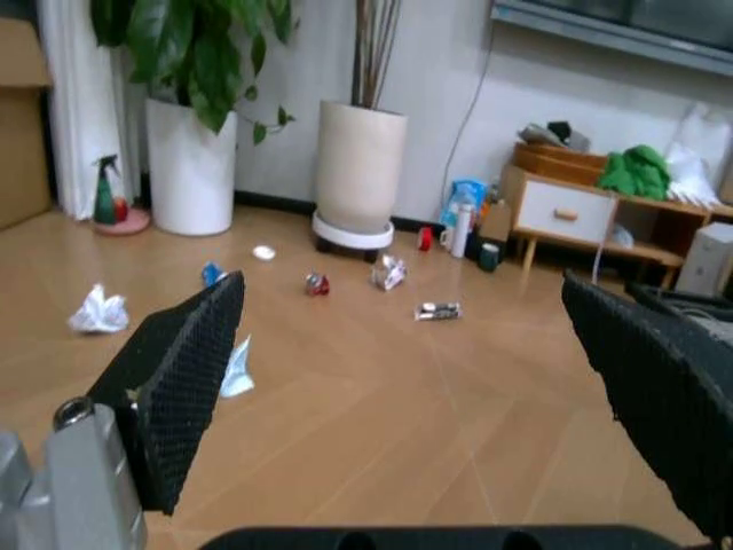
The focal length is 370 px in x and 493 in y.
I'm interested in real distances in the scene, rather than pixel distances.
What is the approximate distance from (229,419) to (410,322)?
2.298 ft

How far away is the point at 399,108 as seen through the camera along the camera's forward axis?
78.77 inches

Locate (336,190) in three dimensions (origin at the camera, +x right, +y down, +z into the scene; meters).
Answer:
(-0.111, -0.279, 1.591)

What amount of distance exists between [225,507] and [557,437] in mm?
824

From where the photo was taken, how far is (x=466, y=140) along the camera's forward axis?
2063 mm

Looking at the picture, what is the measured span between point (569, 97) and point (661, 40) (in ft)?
1.462

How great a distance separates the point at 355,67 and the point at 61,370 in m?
1.305

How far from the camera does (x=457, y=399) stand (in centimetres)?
102.8

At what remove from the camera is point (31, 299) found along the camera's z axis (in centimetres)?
105.9

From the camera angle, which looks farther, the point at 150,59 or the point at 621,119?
the point at 621,119

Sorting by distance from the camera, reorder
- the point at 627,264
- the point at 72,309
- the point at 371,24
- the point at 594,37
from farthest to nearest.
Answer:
the point at 627,264
the point at 594,37
the point at 371,24
the point at 72,309

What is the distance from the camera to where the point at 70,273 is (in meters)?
1.204

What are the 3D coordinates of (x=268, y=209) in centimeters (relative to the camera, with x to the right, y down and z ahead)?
(-53.2, -28.9, 209.4)

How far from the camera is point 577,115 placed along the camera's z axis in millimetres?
2070

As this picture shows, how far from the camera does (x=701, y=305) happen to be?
149.8 cm

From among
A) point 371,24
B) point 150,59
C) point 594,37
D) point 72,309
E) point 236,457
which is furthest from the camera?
point 594,37

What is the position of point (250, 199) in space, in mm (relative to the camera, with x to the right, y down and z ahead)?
(-632, -326, 2079)

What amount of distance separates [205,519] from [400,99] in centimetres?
177.2

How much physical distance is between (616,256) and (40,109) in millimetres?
2966

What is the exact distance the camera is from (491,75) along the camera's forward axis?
1986 mm

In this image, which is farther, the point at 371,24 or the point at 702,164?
the point at 702,164

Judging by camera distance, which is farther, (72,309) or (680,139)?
(680,139)

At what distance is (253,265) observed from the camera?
4.871 ft
